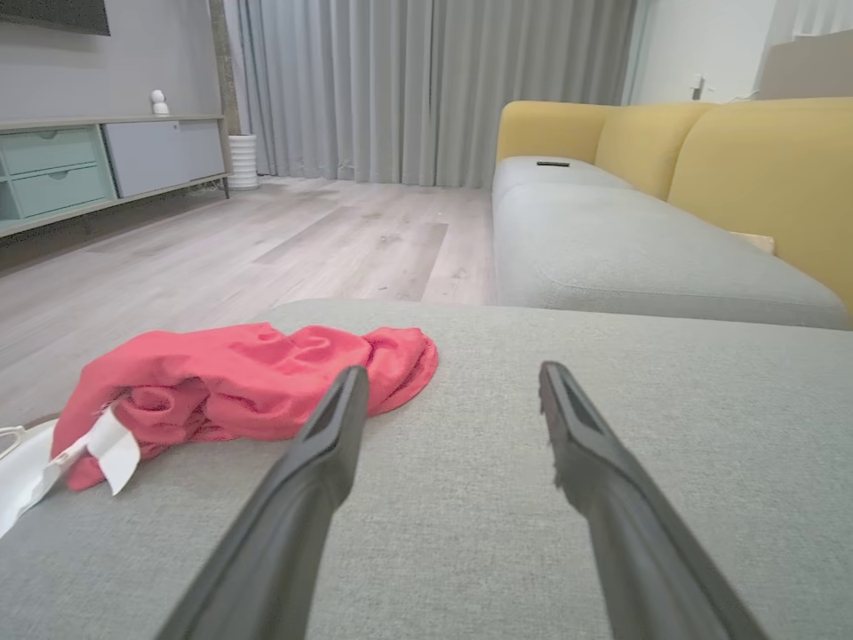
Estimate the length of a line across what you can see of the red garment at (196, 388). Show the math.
Physical size ≈ 28.5 cm
Edge pixels: (64, 408), (436, 353)
Size in pixels = √((436 - 64)² + (408 - 353)²) = 376 px
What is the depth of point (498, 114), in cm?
357.0
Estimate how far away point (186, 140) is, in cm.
238.5
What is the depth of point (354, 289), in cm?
155.4
